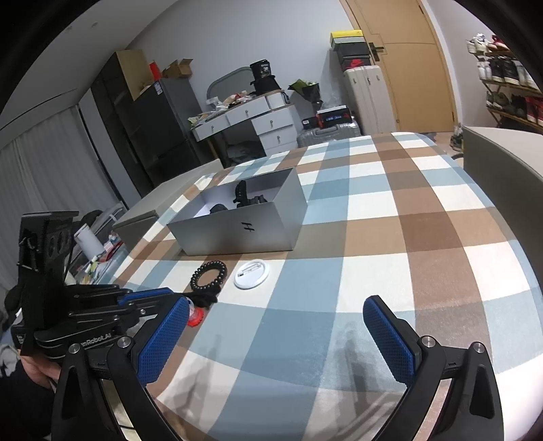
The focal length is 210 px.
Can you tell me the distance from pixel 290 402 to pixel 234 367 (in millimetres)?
56

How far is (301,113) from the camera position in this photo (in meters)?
1.807

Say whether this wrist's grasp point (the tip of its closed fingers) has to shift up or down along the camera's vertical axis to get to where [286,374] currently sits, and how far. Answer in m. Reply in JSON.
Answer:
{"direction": "down", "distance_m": 0.063}

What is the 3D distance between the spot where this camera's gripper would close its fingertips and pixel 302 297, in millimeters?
58

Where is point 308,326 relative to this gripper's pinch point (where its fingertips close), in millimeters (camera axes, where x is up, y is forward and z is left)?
(-35, 25, -23)

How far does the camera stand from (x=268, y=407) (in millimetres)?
108

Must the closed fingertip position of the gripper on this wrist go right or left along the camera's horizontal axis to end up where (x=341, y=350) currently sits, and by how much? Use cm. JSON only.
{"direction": "right", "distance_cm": 4.5}

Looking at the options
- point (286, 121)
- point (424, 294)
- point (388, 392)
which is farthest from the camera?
point (286, 121)

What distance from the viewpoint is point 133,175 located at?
2301mm

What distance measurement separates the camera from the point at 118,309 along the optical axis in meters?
0.127

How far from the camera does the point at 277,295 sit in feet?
0.627

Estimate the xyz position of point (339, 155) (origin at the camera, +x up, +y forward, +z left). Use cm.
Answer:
(18.3, 44.2, -14.2)

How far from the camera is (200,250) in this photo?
29.2 centimetres

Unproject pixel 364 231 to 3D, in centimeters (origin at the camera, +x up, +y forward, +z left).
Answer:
(0.4, 21.7, -9.6)

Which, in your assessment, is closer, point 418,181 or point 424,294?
point 424,294

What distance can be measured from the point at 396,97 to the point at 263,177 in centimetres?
214.2

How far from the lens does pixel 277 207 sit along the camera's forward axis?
0.688 ft

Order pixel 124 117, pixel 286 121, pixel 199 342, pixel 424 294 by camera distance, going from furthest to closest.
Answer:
pixel 124 117, pixel 286 121, pixel 199 342, pixel 424 294

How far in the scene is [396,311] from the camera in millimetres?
133

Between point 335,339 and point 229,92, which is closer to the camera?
point 335,339

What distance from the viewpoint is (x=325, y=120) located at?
4.217ft

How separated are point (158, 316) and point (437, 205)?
0.945 feet

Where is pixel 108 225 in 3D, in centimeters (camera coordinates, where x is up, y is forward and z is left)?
(8.6, 132.2, 140.8)

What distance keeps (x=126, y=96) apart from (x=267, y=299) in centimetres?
283.6

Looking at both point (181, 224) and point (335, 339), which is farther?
point (181, 224)

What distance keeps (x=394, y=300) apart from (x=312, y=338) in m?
0.071

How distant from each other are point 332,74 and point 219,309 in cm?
218.5
